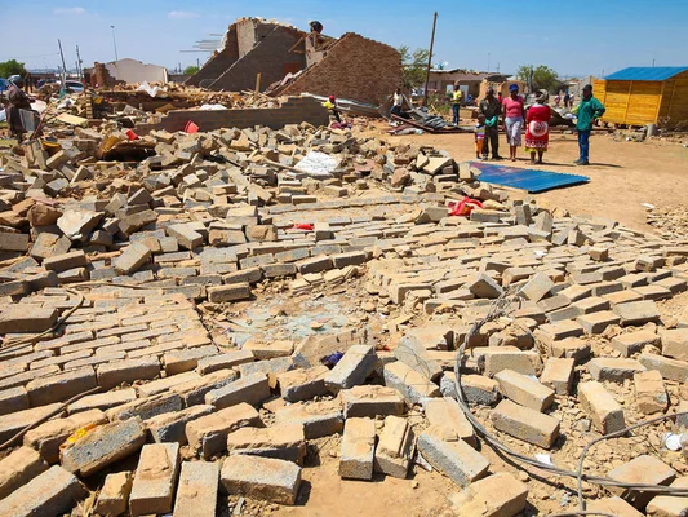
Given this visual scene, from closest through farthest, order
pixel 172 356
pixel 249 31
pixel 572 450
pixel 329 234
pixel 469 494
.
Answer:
1. pixel 469 494
2. pixel 572 450
3. pixel 172 356
4. pixel 329 234
5. pixel 249 31

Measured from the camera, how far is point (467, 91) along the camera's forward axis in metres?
39.6

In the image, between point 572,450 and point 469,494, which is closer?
point 469,494

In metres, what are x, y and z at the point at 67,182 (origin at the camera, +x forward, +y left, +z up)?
(8.33, 4.48, 1.23)

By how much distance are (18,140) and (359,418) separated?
14126mm

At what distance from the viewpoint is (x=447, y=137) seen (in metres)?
16.7

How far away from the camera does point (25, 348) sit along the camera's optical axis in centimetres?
397

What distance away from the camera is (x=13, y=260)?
18.7 feet

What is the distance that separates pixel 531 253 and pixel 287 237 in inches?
116

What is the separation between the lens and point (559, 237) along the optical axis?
20.4 feet

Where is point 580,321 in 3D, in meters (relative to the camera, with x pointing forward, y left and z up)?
(4.08, -1.91, -0.50)

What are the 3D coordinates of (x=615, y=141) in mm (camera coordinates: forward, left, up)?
(15881, -8523, 3673)

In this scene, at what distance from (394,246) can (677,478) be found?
399 centimetres

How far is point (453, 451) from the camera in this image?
2.66 metres

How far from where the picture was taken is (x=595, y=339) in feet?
12.9

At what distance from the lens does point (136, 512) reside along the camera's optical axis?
2.40m

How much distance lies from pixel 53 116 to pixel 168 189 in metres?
12.5

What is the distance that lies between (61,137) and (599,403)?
15.0 metres

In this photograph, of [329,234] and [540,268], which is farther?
[329,234]

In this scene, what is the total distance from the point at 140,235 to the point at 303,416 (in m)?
4.21

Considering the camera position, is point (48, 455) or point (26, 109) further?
point (26, 109)

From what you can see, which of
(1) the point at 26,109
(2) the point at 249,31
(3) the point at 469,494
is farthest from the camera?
(2) the point at 249,31

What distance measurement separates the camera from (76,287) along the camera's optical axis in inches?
206
